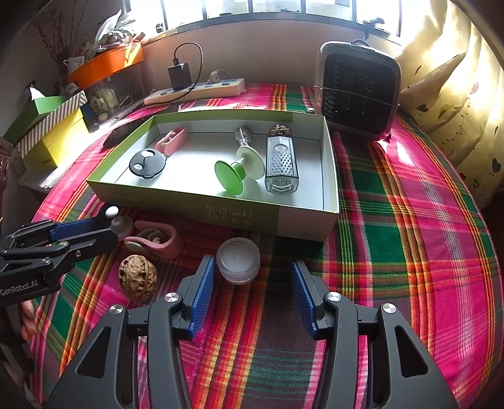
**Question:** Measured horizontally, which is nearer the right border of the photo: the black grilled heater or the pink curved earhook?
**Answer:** the black grilled heater

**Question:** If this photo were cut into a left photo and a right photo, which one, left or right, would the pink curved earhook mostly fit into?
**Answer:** left

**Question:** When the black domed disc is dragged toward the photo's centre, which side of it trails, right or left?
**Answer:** left

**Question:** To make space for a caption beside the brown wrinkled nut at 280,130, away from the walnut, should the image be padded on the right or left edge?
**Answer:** right

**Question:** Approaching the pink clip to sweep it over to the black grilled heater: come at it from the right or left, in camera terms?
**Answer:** left

